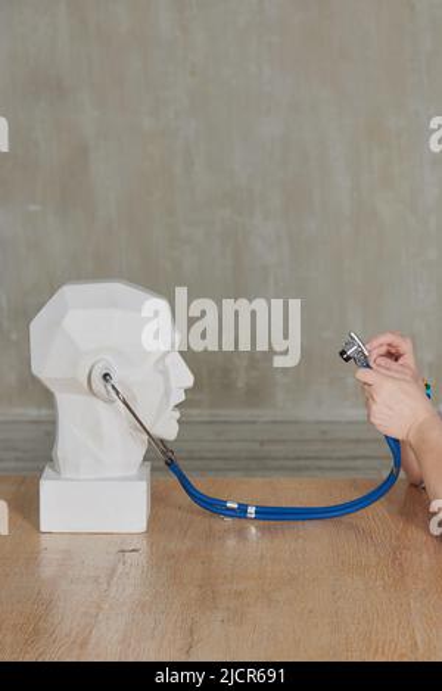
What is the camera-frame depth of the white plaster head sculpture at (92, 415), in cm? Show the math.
Edges: (111, 281), (111, 477)
Real size parallel to the image plane ≈ 35.0 cm
Apparent size = 477 - 281 = 196 px
Focal length ≈ 1120 px
Depth = focal length × real size / apparent size = 1120 × 35.0 / 196 = 200.0 cm
